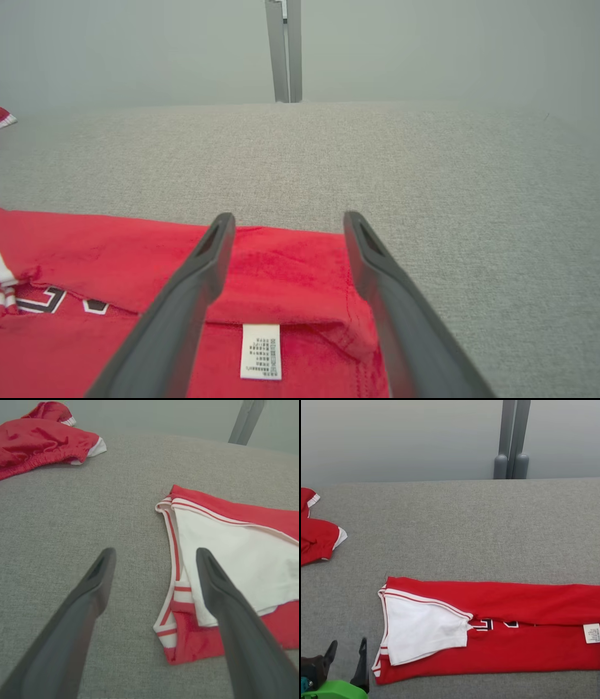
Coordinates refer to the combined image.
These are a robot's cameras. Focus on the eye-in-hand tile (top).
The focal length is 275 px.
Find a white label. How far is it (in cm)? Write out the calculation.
Position in the image: (261, 350)
Opposite edges: (241, 351), (281, 351)
Apparent span = 281 - 241 = 40 px
True span ~ 2.5 cm
Distance from the camera = focal length * true span / apparent span = 275 * 2.5 / 40 = 17.2 cm
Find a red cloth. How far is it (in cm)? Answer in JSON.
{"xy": [279, 265], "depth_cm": 20.4}
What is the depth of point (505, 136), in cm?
33.0
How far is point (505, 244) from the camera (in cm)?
22.0
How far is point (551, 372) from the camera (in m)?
0.159
